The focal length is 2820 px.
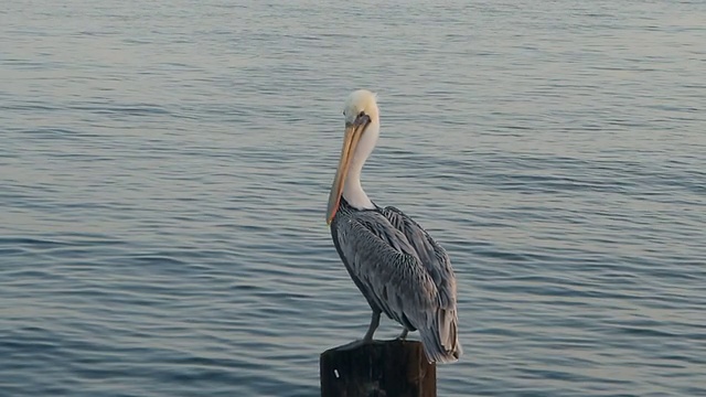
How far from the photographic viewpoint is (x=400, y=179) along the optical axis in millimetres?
27996

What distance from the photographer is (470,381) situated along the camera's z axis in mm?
16989

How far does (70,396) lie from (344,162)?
3277mm

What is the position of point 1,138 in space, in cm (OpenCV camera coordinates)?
(-388, -66, 3113)

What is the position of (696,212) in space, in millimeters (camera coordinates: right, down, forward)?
(3177, 127, 26088)

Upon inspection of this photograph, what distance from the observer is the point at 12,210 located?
2469 centimetres

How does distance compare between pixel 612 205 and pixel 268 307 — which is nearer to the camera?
pixel 268 307

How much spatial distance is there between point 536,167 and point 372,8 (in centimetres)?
3213

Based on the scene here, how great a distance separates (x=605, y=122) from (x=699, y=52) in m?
15.0

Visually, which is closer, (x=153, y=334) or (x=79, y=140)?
(x=153, y=334)

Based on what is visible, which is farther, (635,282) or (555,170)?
(555,170)

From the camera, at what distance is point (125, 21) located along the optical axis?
53.4 meters

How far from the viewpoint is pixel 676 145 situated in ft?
107

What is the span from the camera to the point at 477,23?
56.5m

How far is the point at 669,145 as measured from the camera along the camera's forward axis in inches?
1283

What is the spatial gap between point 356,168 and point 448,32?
3957cm

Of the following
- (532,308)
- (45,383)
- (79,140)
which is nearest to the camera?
(45,383)

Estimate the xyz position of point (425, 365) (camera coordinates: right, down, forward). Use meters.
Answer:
(0.28, 0.64, 10.77)

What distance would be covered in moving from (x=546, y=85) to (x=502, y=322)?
22813mm

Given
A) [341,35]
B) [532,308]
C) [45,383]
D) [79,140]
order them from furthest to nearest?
[341,35]
[79,140]
[532,308]
[45,383]

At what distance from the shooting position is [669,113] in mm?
37082

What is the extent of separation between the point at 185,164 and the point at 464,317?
32.5 ft

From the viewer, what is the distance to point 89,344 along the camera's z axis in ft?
58.3
